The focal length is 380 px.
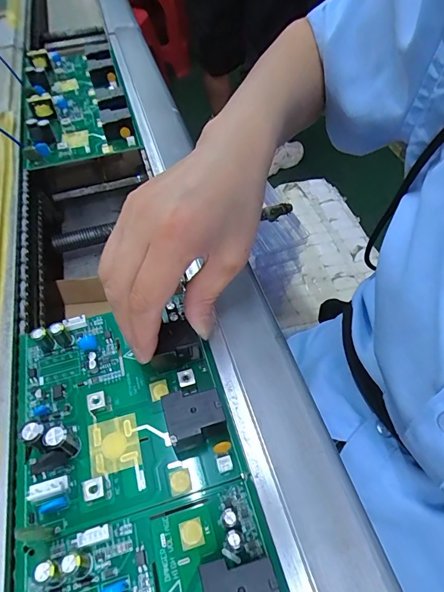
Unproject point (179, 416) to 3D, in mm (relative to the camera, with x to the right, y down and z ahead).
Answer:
(-23, 66, 209)

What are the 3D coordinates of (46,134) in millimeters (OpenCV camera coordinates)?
(-183, -169, 402)

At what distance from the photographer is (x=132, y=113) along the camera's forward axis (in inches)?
16.06

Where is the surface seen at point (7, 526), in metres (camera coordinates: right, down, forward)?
(-0.109, 0.117, 0.195)

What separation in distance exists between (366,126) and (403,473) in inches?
9.52

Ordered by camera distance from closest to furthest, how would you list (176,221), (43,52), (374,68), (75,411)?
(176,221), (75,411), (374,68), (43,52)

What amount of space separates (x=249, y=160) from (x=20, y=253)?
0.211 m

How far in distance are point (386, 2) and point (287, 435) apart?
0.884 feet

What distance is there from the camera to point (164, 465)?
0.697 ft

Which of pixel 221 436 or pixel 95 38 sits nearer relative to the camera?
pixel 221 436

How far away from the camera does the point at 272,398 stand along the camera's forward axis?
218 millimetres

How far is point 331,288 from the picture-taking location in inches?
34.67

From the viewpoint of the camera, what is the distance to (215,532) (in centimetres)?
19.3

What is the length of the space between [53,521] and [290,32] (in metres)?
0.398

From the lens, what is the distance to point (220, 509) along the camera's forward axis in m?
0.199

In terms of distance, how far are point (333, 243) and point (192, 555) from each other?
87.2cm

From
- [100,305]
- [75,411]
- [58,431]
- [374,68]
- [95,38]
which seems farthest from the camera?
[95,38]

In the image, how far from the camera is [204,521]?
0.196m

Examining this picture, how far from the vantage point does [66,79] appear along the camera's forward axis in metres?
0.497

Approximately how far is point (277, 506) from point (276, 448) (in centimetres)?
2.7

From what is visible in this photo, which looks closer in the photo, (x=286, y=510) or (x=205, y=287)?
(x=286, y=510)

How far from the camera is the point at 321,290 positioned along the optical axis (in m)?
0.877

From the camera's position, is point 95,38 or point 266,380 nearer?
point 266,380
